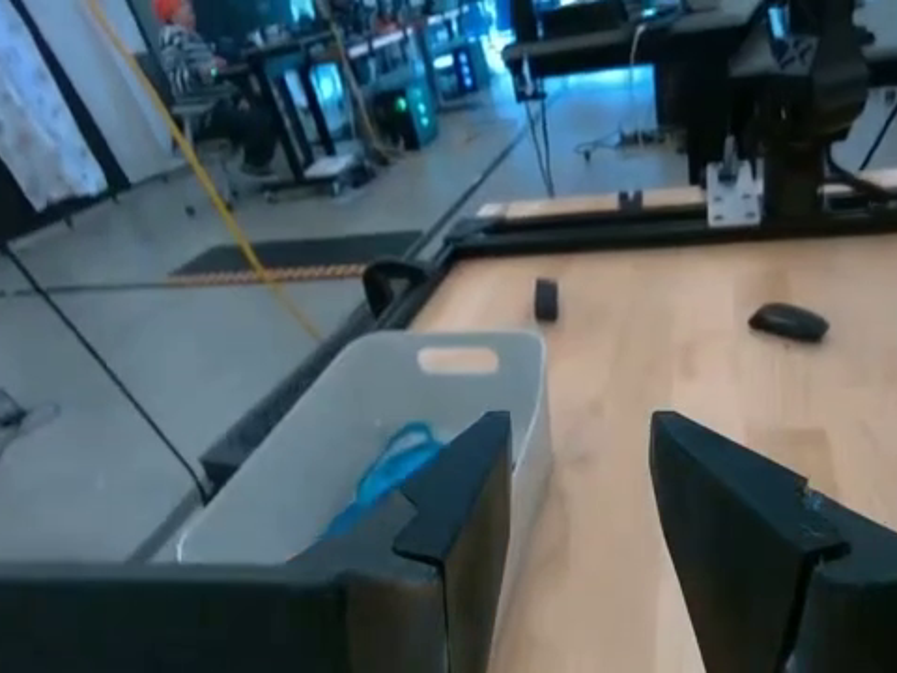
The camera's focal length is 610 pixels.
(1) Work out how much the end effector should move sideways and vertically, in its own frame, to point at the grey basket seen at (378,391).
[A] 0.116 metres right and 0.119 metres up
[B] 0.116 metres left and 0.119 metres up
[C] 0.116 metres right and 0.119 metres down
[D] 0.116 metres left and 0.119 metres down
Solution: [D] 0.116 metres left and 0.119 metres down
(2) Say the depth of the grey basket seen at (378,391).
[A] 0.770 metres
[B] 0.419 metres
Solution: [B] 0.419 metres
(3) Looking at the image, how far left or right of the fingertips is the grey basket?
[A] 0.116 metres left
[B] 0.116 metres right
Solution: [A] 0.116 metres left
